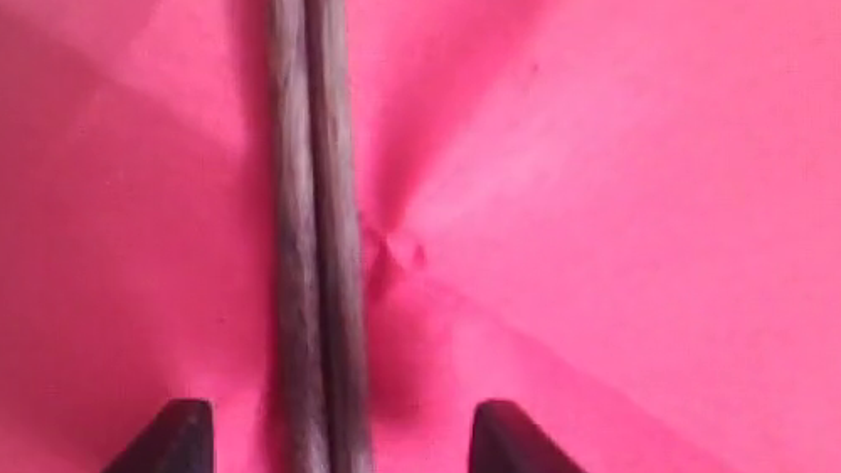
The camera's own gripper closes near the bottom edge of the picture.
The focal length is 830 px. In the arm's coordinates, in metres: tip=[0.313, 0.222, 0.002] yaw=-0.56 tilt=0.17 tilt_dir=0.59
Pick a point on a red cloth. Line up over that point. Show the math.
Red cloth: at (616, 90)
Spot straight below the gripper: (342, 435)
Offset right in the picture ~ 0.041 m
Offset up in the picture ~ 0.053 m
Picture right, in the arm's axes = (cos(yaw), sin(yaw)) = (cos(-0.56), sin(-0.56)) = (0.847, -0.531)
Picture up, in the arm's axes = (-sin(yaw), cos(yaw)) = (0.531, 0.847)
Move = offset right * picture right + offset up * picture up = 0.041 * (0.847, -0.531) + 0.053 * (0.531, 0.847) = (0.063, 0.023) m
Goal = tip + move = (0.313, 0.222) + (0.063, 0.023) = (0.376, 0.245) m
Distance to move = sqrt(0.063**2 + 0.023**2) = 0.067 m
Lined up before moving (within 0.02 m)? 0.067 >= 0.02, so no
